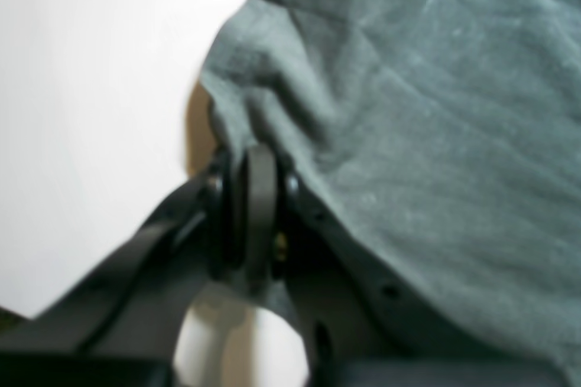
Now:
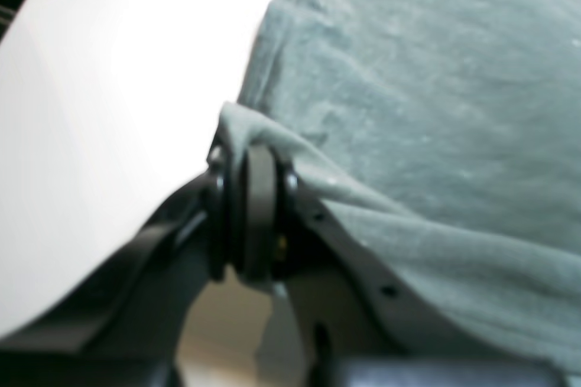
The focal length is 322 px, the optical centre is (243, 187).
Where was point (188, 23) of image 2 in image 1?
out of view
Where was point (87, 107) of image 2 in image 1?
out of view
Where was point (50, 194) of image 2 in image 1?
out of view
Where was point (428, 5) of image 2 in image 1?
out of view
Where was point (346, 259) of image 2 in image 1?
on the gripper
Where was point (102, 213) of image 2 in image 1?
[39, 29]
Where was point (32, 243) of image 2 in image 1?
out of view
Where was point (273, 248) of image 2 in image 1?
on the gripper
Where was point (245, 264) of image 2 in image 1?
on the gripper
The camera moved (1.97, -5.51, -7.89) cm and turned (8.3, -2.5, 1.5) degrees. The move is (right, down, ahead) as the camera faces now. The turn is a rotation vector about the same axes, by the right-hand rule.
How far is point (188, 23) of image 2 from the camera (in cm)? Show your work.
Match in image 1: out of view, so can't triangulate
Estimated depth ≈ 23.9 cm
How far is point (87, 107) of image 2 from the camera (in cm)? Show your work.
Match in image 1: out of view, so can't triangulate
Estimated depth ≈ 22.3 cm
